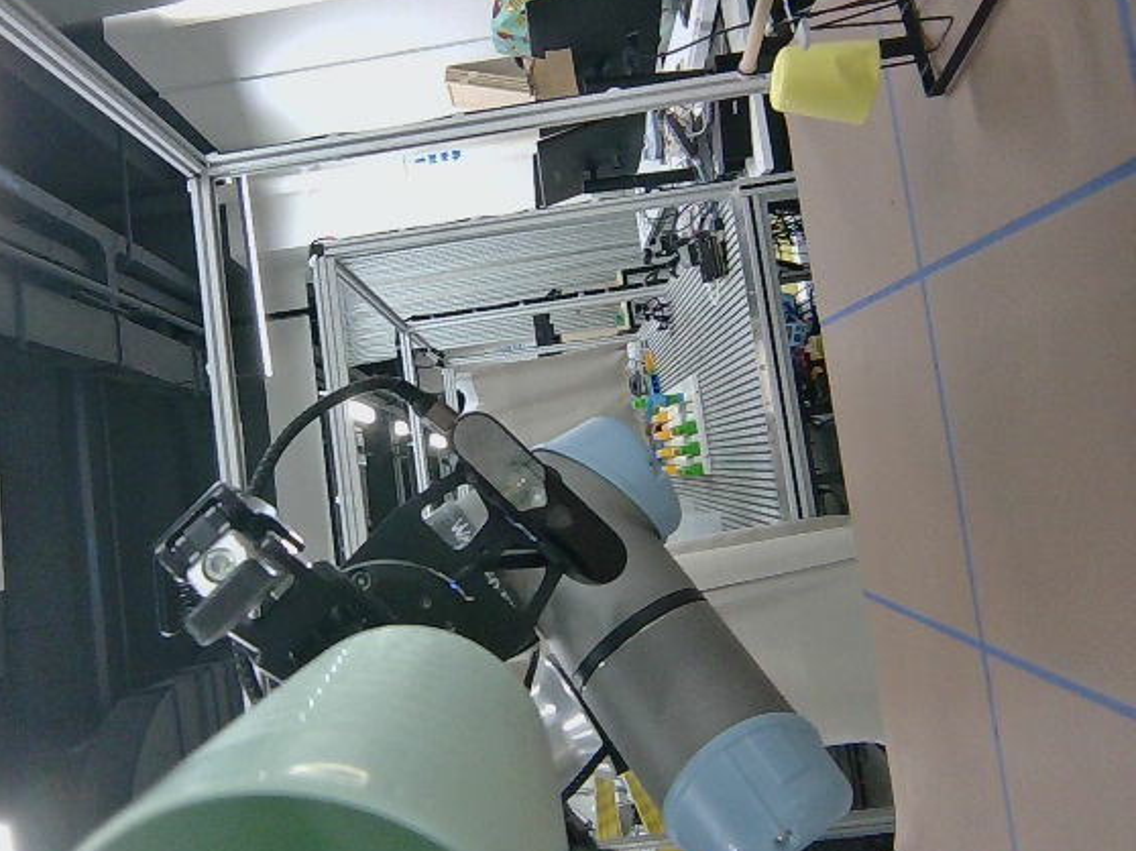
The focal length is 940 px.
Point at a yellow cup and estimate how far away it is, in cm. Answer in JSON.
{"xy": [821, 78], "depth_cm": 85.5}
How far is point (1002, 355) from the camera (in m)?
0.860
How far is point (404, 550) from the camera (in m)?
0.376
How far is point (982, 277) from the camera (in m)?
0.879
